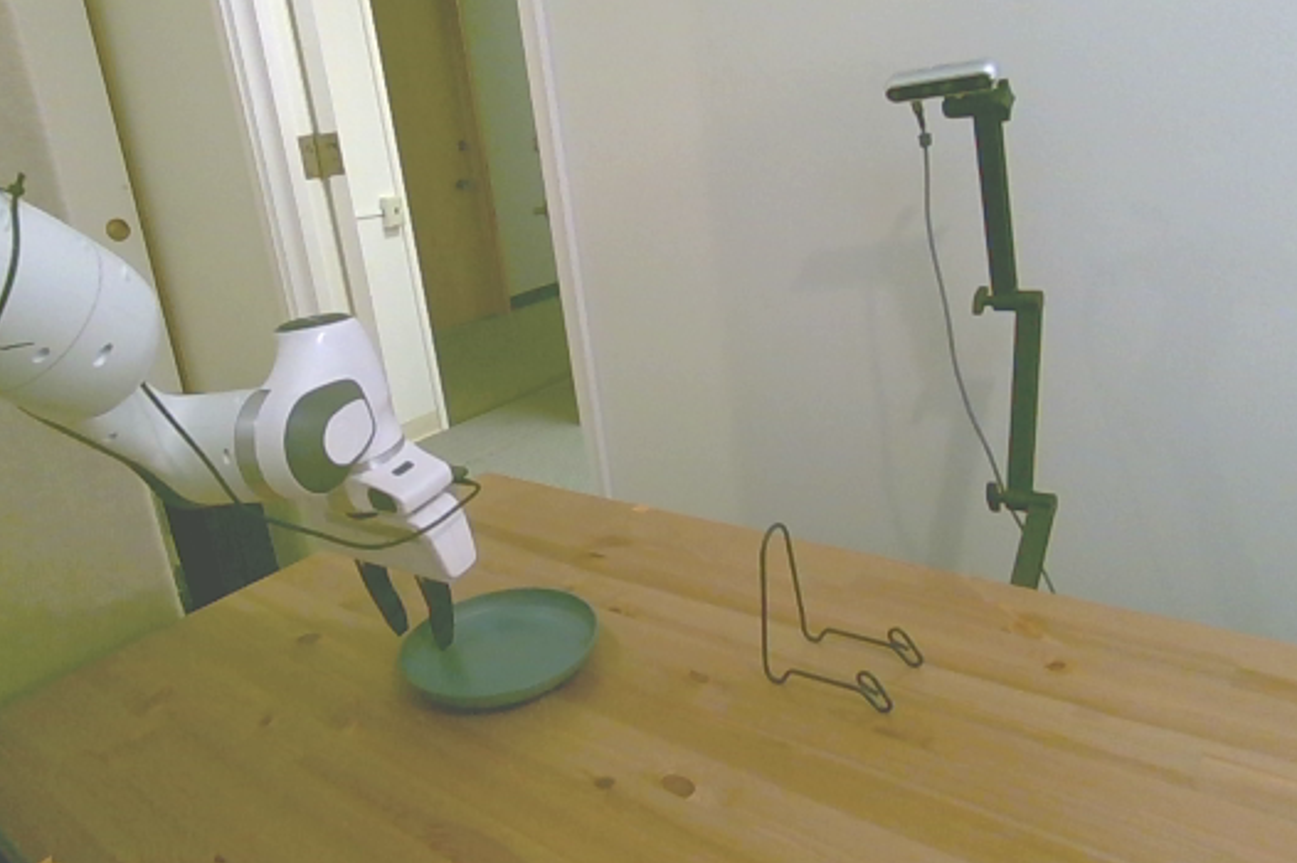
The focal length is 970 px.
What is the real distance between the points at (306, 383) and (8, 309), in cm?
28.3
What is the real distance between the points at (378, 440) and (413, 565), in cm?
12.7
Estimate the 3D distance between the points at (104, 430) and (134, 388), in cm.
13.0
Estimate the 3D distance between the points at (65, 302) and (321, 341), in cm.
28.1
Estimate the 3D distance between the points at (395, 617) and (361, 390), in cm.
29.7
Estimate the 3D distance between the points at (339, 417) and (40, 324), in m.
0.27
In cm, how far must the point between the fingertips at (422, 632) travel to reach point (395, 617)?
3.6
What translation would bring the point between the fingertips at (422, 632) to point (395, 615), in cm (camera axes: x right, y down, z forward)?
-3.1, -1.4, 1.4
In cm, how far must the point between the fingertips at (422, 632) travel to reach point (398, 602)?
4.2
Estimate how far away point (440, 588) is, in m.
0.93
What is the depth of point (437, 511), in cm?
87.1
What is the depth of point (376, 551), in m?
0.94
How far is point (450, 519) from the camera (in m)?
0.88
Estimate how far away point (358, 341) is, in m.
0.85
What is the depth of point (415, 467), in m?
0.88
